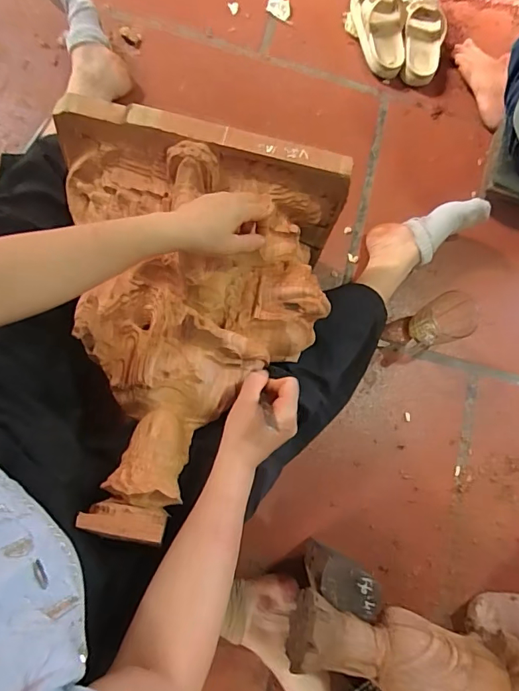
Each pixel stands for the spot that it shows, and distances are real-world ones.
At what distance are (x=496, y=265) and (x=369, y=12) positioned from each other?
22.32 inches

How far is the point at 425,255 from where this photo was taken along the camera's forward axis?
78.8 cm

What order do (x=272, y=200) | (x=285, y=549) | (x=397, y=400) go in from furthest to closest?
(x=397, y=400) → (x=285, y=549) → (x=272, y=200)

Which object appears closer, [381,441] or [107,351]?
[107,351]

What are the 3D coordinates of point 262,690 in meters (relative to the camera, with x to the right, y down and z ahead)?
(0.005, 0.508, 0.674)

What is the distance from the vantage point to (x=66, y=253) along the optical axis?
45.6 cm

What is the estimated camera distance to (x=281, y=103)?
89.6cm

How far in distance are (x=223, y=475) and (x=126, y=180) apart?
0.432 meters

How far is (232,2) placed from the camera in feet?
3.098

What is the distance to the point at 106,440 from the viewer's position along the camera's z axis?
1.964ft

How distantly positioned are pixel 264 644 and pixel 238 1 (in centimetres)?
117.7

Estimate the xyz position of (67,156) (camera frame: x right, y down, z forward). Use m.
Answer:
(-0.281, -0.277, 0.666)

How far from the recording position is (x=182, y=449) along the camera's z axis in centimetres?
52.0

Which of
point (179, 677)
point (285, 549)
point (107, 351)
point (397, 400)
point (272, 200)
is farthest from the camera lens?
point (397, 400)

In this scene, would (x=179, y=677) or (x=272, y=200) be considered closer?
(x=179, y=677)

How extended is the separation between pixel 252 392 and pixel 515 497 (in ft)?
1.834

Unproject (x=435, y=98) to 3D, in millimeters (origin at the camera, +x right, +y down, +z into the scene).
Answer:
(365, -511, 949)

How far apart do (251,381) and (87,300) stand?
221 millimetres

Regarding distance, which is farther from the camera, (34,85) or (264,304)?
(34,85)

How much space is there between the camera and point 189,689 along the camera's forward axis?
1.206 feet

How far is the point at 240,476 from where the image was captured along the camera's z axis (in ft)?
1.573

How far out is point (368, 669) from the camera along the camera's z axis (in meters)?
0.534

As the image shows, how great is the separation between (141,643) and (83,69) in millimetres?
857
